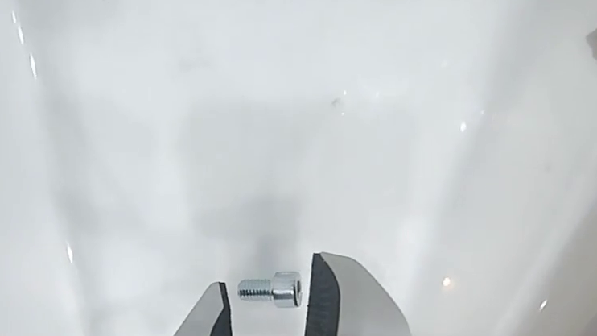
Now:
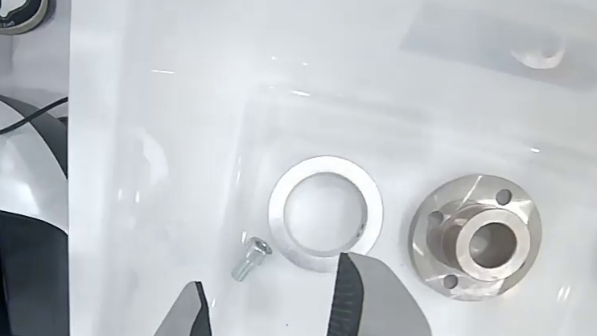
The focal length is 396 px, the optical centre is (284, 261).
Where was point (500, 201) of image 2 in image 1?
out of view
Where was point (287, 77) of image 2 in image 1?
out of view
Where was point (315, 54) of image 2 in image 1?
out of view
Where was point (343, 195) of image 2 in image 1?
out of view
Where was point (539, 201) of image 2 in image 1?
out of view
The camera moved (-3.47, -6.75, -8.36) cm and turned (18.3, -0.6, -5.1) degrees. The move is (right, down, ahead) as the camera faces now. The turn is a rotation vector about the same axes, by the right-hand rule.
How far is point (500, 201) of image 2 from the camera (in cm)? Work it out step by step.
Same point in image 1: out of view, so can't triangulate
Estimated depth ≈ 18.8 cm
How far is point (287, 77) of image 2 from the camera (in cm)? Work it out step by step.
Same point in image 1: out of view, so can't triangulate
Estimated depth ≈ 18.0 cm
